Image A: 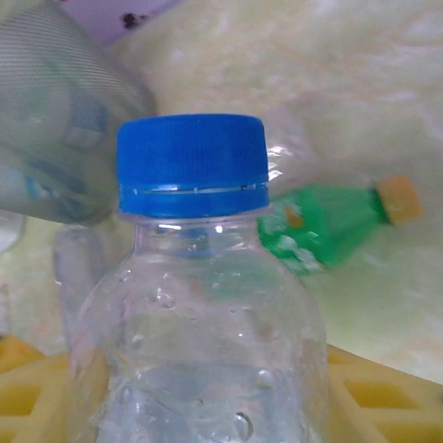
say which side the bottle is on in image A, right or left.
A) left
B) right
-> B) right
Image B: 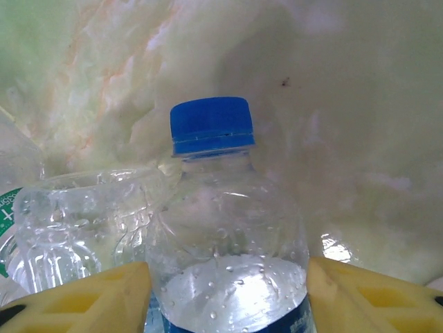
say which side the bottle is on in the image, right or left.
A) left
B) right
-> A) left
